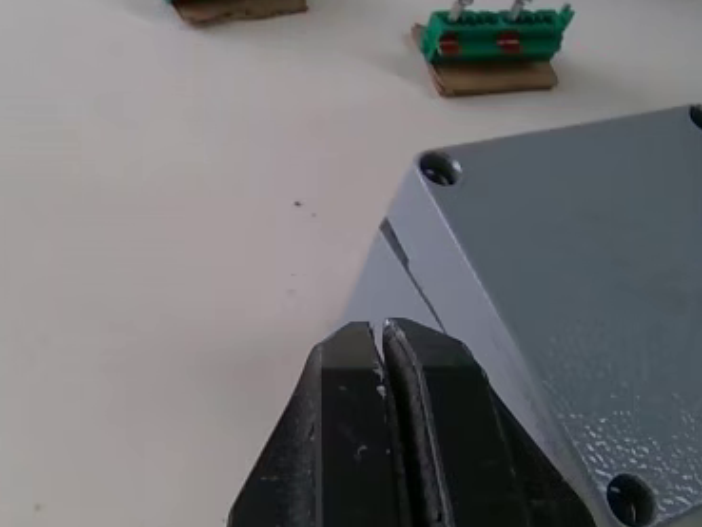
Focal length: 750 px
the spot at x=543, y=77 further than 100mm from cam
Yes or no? Yes.
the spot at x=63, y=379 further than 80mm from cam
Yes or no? Yes.
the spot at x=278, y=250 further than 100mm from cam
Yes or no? Yes.
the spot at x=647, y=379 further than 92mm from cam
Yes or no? Yes.
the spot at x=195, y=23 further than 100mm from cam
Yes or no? Yes.
